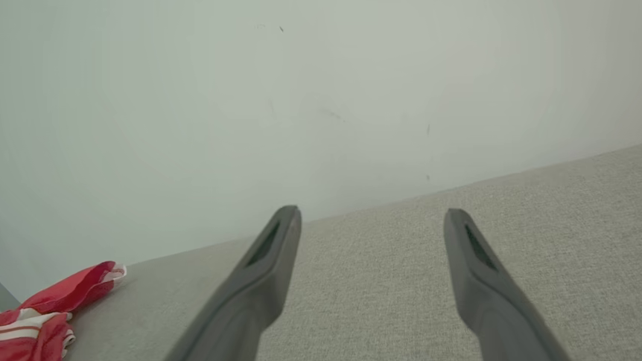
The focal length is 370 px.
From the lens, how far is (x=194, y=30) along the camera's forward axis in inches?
27.54

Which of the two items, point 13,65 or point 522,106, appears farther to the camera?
point 13,65

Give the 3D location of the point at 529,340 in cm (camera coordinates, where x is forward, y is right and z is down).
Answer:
(6.4, 4.0, 3.1)

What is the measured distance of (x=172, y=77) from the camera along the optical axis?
29.69 inches

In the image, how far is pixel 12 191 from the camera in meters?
1.040

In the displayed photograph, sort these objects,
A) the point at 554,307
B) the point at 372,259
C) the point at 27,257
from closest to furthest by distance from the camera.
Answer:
the point at 554,307, the point at 372,259, the point at 27,257

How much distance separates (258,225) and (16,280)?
35.53 inches

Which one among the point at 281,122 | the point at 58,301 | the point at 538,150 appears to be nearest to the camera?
the point at 58,301

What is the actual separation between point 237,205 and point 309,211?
0.164 meters

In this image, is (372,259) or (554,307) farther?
(372,259)

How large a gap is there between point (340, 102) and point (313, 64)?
7.8cm

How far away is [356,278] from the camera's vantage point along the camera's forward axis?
0.321 meters

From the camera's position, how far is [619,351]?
16.8 centimetres

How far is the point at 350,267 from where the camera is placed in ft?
1.120

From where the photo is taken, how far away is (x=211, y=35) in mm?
693

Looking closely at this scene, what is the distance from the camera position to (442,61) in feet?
1.922

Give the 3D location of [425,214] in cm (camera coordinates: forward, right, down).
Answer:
(37.7, 11.0, 3.6)

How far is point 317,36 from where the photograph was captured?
63.4 cm

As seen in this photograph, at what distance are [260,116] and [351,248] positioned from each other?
43.1cm

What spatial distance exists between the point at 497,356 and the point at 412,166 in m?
0.627

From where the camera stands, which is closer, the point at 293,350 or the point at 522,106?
the point at 293,350

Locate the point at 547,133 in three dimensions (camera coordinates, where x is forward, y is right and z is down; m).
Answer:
(0.577, 0.383, -0.081)

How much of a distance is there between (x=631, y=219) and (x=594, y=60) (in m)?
0.391
